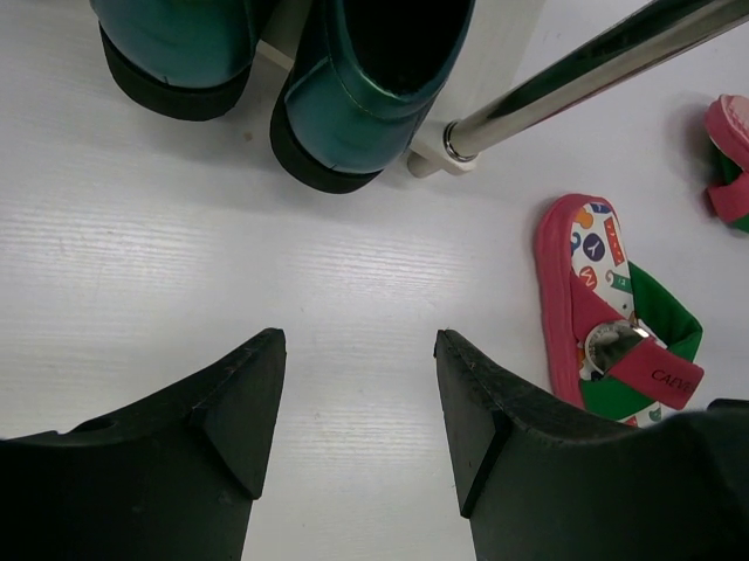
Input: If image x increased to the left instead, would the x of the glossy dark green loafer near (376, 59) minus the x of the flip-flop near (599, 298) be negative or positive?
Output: positive
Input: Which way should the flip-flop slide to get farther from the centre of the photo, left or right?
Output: right
